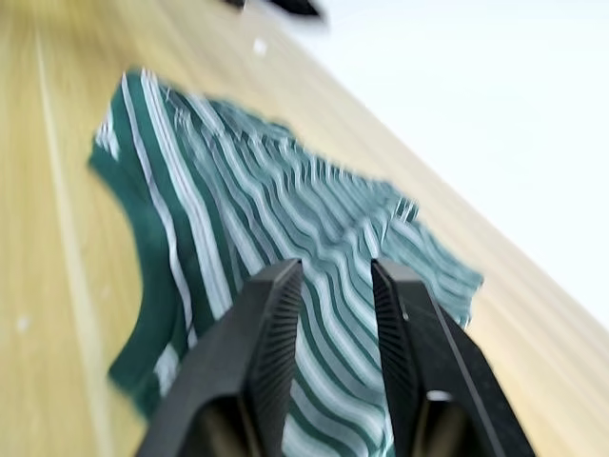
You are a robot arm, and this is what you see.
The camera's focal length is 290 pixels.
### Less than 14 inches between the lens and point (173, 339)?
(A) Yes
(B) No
A

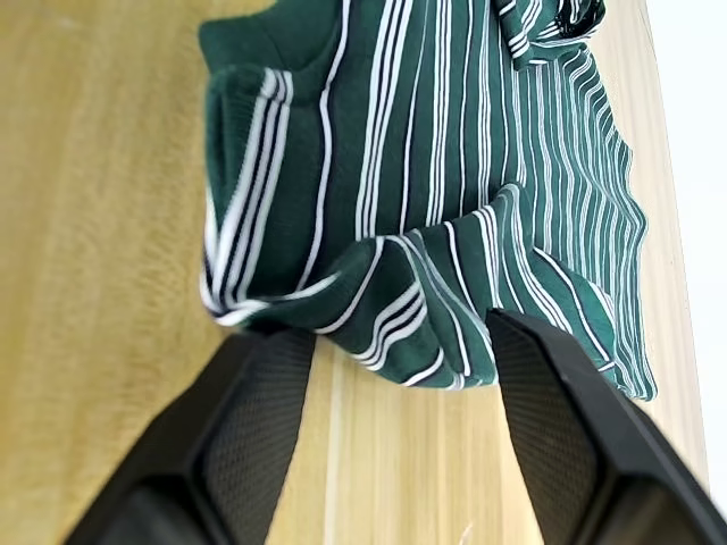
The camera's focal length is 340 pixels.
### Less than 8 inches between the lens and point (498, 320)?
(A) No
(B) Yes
B

